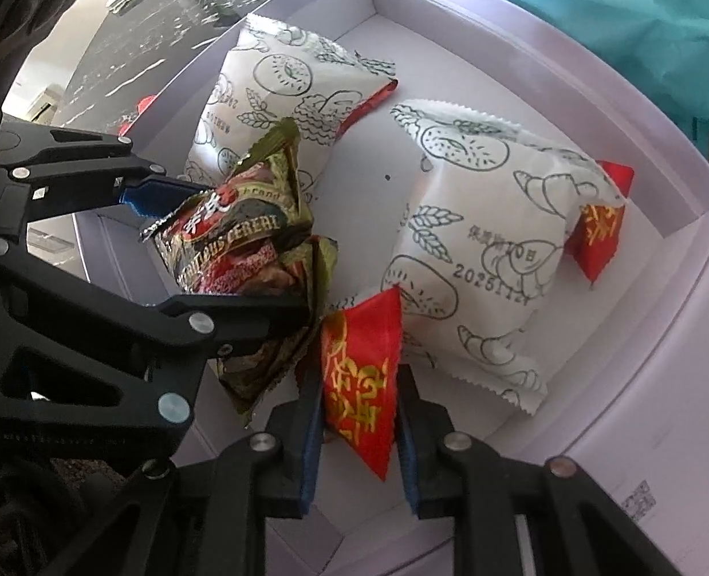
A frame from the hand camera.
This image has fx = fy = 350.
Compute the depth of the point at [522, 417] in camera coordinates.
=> ~13.1 cm
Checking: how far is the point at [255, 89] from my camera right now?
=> ~12.8 cm
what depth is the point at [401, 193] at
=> ~17.0 cm
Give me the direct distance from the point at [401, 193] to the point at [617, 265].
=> ~11.5 cm
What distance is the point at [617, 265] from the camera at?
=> ~13.2 cm
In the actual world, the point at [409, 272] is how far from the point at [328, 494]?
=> ~12.2 cm
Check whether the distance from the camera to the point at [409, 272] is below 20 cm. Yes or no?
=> Yes
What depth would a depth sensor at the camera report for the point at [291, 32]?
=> ~12.7 cm
